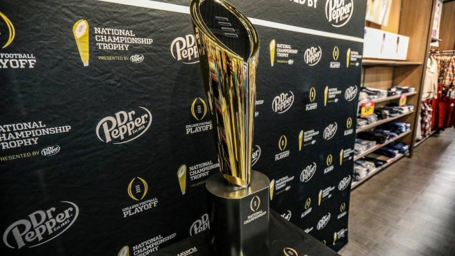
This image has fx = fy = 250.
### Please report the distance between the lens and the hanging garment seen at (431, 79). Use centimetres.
~388.3 centimetres

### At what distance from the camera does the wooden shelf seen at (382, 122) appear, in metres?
~3.079 metres

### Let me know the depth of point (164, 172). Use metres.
~1.207 metres

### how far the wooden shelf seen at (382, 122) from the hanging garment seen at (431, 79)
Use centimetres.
~162.9 centimetres

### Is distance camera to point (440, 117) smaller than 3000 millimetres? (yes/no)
no

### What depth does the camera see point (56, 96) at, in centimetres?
~101.0 centimetres

